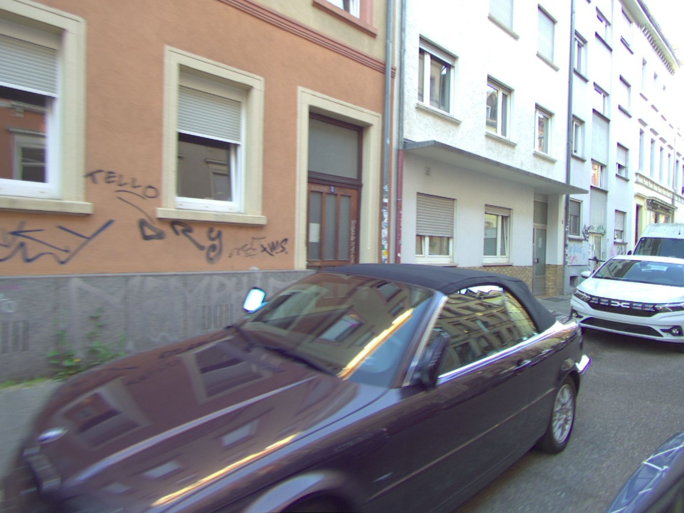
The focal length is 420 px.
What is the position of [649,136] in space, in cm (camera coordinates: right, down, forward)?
(1442, -544, 2088)

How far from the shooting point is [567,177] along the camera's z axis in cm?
1393

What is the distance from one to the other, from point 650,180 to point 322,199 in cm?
2084

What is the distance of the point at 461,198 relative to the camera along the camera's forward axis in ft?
31.5

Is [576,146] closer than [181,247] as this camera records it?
No

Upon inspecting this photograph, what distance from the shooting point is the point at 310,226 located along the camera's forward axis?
6.85m

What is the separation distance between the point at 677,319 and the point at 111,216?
8.20 m

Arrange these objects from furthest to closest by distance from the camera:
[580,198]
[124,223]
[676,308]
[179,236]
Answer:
[580,198] > [676,308] > [179,236] > [124,223]

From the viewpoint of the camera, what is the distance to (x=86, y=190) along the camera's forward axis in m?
4.36

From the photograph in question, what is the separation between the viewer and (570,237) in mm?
13998

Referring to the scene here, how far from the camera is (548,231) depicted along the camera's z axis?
13.8 metres

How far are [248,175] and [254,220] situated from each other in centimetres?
62

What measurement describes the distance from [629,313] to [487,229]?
4.42 m

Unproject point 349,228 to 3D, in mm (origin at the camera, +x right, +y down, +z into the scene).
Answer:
(125, -480, 7531)

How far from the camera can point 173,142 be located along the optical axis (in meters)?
5.01

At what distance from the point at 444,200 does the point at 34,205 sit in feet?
24.4

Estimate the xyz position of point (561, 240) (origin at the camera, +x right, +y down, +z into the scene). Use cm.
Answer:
(683, -50, 1372)

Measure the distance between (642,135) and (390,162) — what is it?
17.9 meters

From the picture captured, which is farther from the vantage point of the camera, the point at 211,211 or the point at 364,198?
the point at 364,198

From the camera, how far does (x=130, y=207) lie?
469 cm

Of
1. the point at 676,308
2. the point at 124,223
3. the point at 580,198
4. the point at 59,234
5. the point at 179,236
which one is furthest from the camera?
the point at 580,198

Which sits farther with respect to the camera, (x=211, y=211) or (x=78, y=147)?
(x=211, y=211)

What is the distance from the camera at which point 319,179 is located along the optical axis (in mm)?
6928
